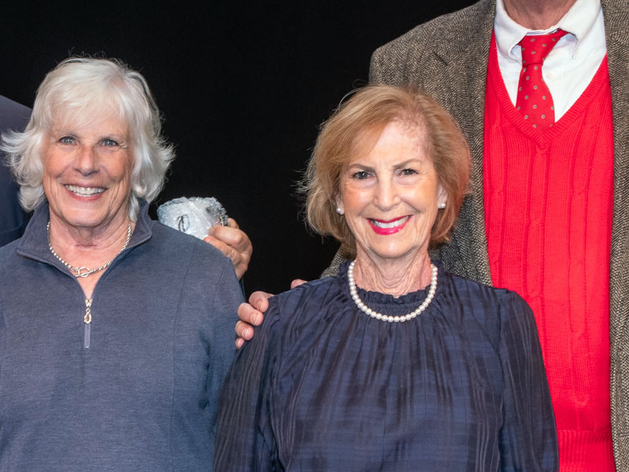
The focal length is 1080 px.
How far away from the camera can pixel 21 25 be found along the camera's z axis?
4.47m

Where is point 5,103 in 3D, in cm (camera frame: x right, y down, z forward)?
(-69, -30, 236)

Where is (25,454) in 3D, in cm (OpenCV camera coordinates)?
(-50, 38, 185)

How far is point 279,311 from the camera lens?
1.80 meters

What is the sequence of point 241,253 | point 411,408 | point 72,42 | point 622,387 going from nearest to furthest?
point 411,408, point 622,387, point 241,253, point 72,42

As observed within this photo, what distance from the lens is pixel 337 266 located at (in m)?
2.09

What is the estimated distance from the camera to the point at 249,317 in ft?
5.91

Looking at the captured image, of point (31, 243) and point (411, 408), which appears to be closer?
point (411, 408)

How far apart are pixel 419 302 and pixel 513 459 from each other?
0.28 m

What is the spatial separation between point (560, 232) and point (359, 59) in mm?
2502

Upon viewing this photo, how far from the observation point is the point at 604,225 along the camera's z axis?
6.72 ft

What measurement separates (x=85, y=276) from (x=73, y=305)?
0.07m

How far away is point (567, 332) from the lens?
2025mm

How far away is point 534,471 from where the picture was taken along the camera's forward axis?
5.68ft

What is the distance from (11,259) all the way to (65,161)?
212 mm

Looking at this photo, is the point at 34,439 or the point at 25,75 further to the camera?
the point at 25,75

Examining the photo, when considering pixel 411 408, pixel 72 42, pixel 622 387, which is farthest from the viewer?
pixel 72 42

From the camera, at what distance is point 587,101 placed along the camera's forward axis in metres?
2.09

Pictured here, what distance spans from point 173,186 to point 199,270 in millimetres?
2526

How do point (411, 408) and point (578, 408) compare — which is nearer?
point (411, 408)

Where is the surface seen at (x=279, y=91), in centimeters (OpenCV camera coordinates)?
(-14, -60, 445)

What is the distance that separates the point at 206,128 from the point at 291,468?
9.61 feet

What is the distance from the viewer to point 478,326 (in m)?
1.76
